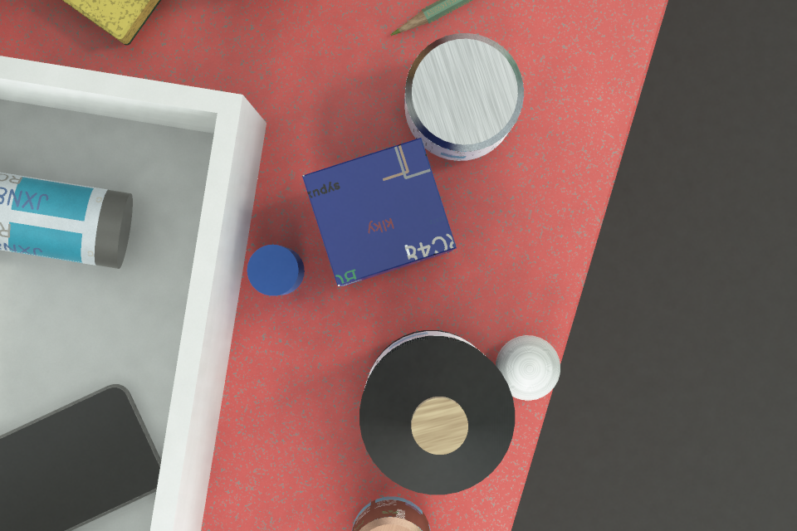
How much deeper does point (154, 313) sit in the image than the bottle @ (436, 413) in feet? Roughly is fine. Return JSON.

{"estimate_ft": 1}

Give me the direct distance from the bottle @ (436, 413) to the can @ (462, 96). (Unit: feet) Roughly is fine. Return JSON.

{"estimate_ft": 1}

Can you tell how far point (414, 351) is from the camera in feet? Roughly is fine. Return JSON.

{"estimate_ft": 4}

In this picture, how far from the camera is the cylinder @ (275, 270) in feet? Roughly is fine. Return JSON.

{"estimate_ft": 4}

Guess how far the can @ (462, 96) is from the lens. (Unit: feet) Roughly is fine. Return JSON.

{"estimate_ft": 4}

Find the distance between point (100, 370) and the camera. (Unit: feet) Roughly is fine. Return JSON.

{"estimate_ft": 5}

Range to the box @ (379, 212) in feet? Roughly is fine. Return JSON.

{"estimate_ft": 4}

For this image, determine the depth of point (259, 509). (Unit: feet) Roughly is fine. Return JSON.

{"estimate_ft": 5}

